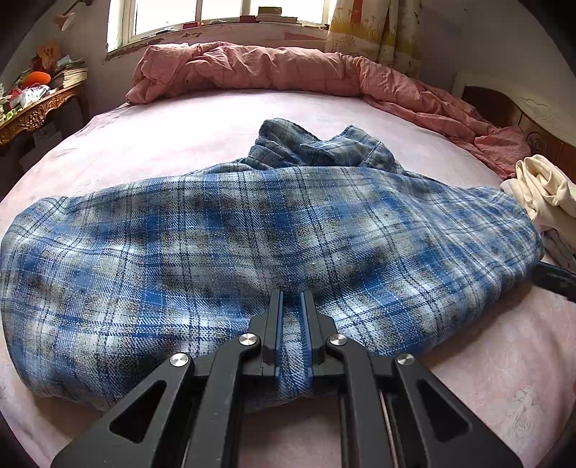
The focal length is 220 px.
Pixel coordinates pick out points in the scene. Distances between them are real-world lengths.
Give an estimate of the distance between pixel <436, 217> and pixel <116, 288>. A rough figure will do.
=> 26 centimetres
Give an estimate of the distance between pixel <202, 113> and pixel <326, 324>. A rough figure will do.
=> 51 centimetres
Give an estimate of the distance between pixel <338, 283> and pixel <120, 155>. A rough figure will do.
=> 37 centimetres
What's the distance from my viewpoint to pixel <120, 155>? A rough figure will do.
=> 26 centimetres
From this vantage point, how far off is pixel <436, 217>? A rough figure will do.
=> 17 centimetres
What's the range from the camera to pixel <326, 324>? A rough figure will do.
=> 9 centimetres
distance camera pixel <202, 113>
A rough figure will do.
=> 42 centimetres
